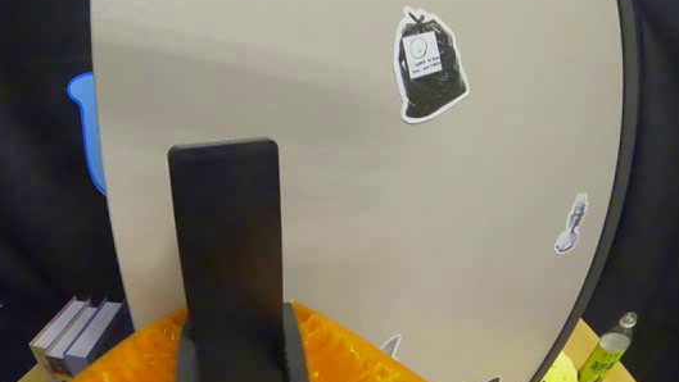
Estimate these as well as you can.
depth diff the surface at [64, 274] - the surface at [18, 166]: 5cm
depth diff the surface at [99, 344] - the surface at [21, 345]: -14cm
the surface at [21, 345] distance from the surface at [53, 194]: 21cm
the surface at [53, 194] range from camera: 32cm
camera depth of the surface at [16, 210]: 30cm
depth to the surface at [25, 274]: 32cm
